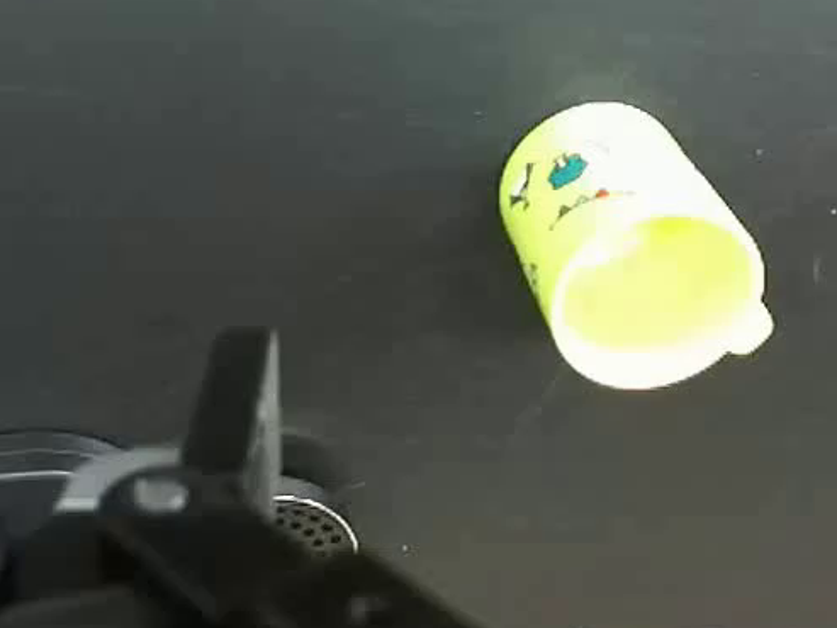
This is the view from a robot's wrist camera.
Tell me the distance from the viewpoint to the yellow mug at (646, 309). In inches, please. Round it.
21 in.
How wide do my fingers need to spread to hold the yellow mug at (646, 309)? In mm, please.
80 mm.
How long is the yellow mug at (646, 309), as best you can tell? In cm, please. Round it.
13 cm.
